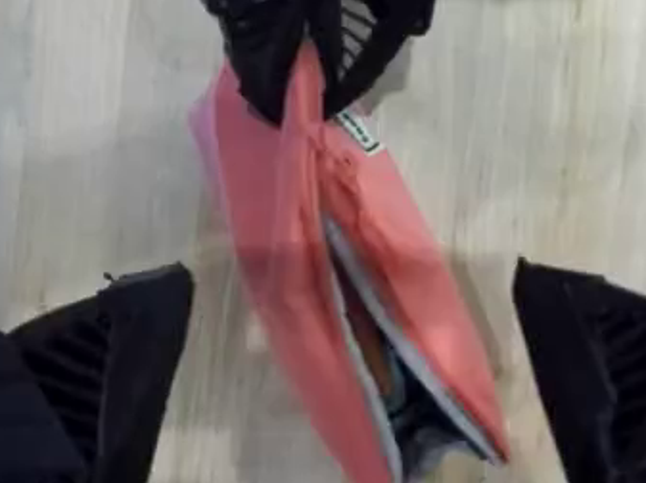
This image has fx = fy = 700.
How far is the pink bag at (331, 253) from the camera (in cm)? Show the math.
Real span ≈ 18.2 cm
Endpoints: (259, 116), (439, 457)
Span in pixels = √((439 − 259)² + (457 − 116)²) = 386 px
Distance = focal length × real span / span in pixels = 700 × 18.2 / 386 = 33.0 cm
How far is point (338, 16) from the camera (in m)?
0.276
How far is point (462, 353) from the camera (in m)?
0.307
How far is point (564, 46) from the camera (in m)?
0.382
